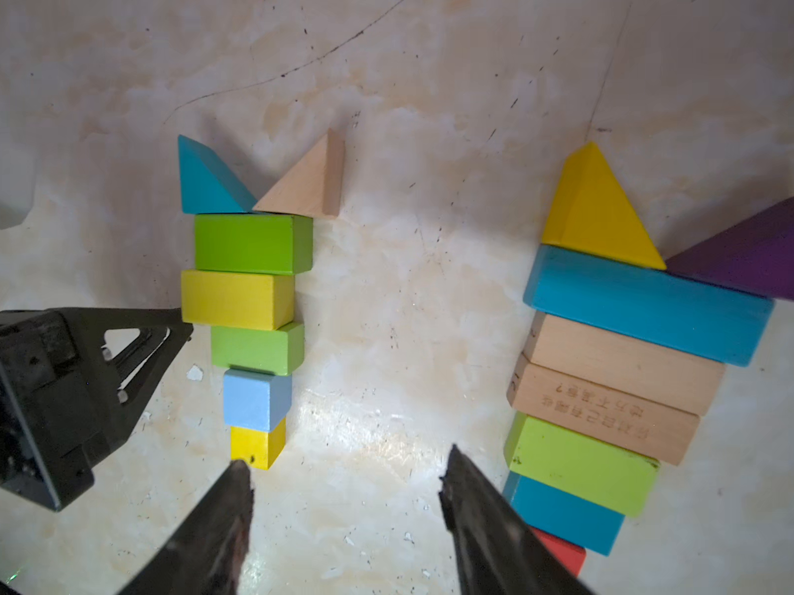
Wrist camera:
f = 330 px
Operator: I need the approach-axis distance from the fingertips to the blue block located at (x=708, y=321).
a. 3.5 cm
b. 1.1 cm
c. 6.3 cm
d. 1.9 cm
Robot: c.
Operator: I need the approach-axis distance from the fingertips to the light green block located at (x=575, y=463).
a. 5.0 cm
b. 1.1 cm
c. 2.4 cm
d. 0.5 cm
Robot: a.
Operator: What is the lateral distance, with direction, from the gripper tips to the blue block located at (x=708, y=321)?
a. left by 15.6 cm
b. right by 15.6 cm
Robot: b.
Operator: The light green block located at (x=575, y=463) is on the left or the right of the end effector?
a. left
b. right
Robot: b.
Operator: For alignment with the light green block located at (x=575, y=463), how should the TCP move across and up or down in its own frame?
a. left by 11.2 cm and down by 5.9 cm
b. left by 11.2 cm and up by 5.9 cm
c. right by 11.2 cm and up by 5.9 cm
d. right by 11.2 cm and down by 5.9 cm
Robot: d.
